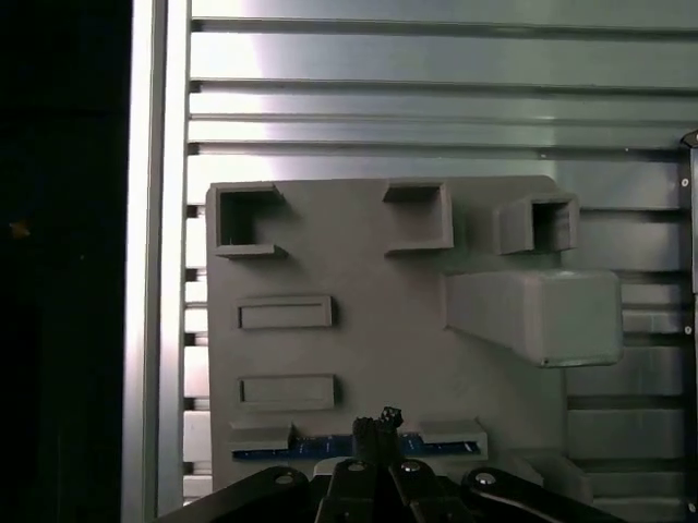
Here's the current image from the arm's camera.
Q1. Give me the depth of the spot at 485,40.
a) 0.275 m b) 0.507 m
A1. a) 0.275 m

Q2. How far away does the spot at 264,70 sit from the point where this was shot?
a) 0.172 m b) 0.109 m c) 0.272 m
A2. c) 0.272 m

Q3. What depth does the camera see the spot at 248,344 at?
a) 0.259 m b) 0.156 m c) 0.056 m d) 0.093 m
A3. a) 0.259 m

